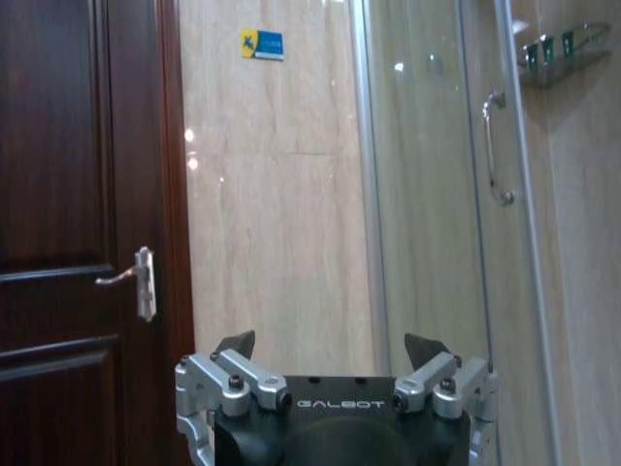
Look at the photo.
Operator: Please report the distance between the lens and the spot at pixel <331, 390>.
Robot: 5.4 in
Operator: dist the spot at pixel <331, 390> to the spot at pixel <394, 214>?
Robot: 30.7 in
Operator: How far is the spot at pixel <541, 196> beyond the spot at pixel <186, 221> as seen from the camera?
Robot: 17.2 in
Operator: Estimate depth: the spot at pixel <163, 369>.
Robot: 33.1 in
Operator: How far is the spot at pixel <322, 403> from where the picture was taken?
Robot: 5.1 in
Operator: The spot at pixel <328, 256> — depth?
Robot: 35.7 in
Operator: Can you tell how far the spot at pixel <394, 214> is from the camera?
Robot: 34.6 in
